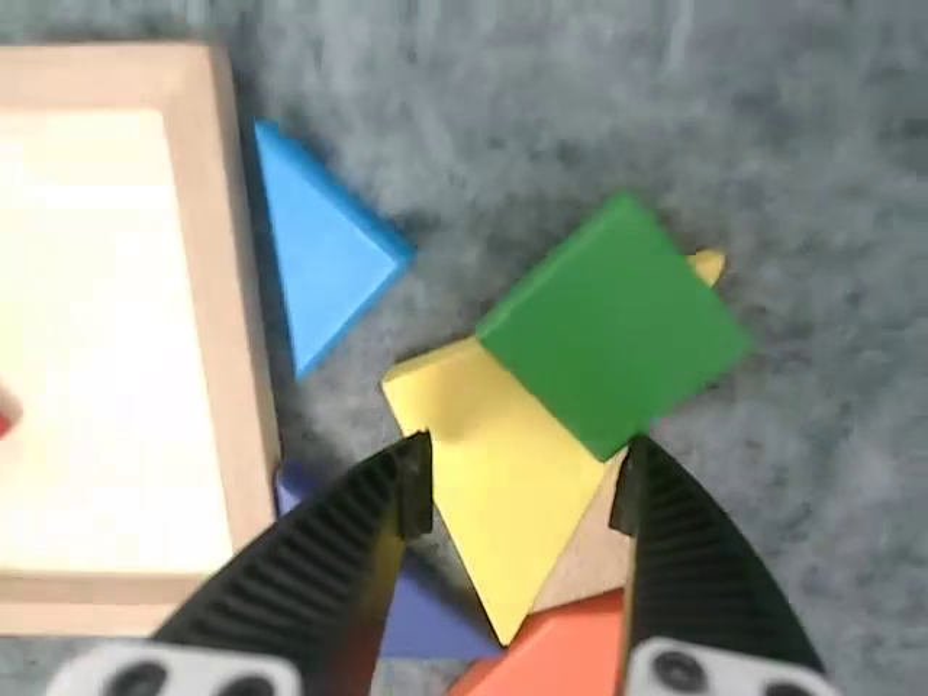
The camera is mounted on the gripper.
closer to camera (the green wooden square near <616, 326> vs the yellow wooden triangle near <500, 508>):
the green wooden square
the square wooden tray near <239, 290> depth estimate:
12.0 centimeters
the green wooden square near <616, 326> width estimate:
3.4 centimeters
